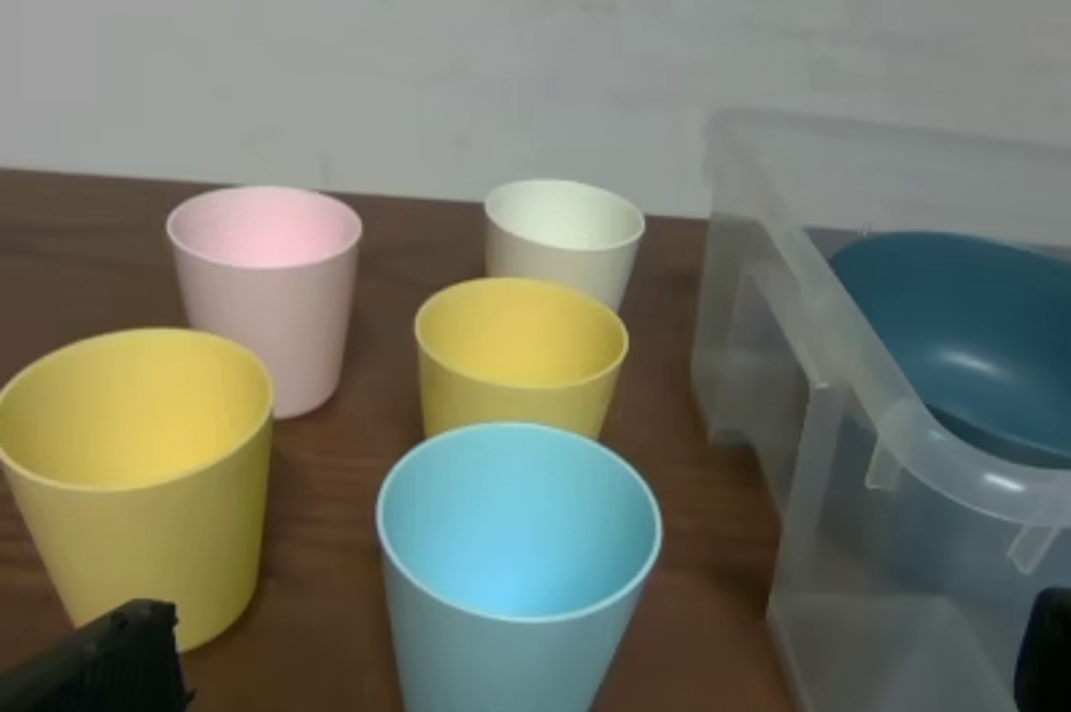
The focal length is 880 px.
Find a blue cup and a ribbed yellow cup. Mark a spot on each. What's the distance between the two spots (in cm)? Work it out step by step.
Blue cup: pixel (519, 516), depth ≈ 27.6 cm
Ribbed yellow cup: pixel (130, 422), depth ≈ 29.2 cm
Difference across the image ≈ 13.4 cm
Depth difference = 29.2 - 27.6 = 1.6 cm
Straight-line distance = sqrt(difference across the image^2 + depth difference^2) = sqrt(13.4^2 + 1.6^2) = 13.5 cm
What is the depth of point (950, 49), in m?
0.591
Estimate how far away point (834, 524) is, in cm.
26.1
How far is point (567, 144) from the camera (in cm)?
59.6
